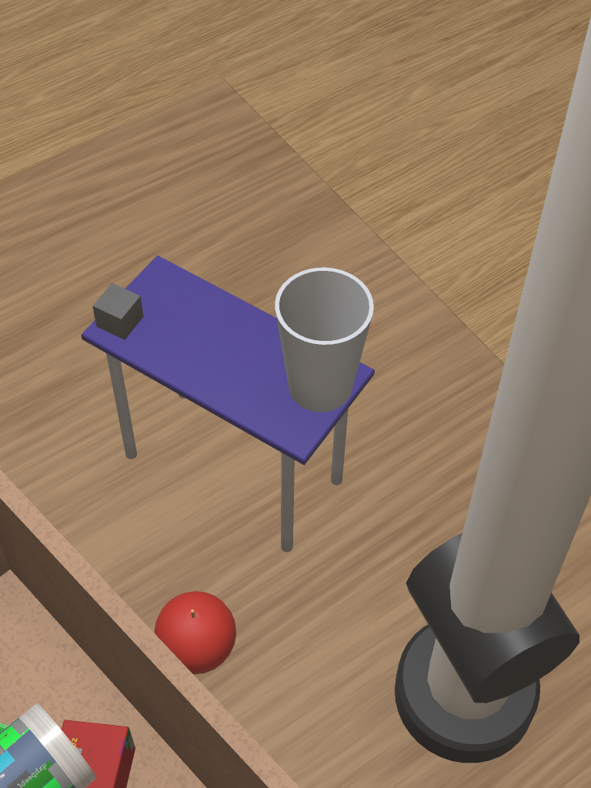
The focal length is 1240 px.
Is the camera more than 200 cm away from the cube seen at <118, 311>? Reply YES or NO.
NO.
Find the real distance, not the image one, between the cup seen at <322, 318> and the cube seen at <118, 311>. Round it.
Approximately 16 cm.
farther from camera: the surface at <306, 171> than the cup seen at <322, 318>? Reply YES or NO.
YES.
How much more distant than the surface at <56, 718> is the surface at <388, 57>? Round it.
Approximately 169 cm.
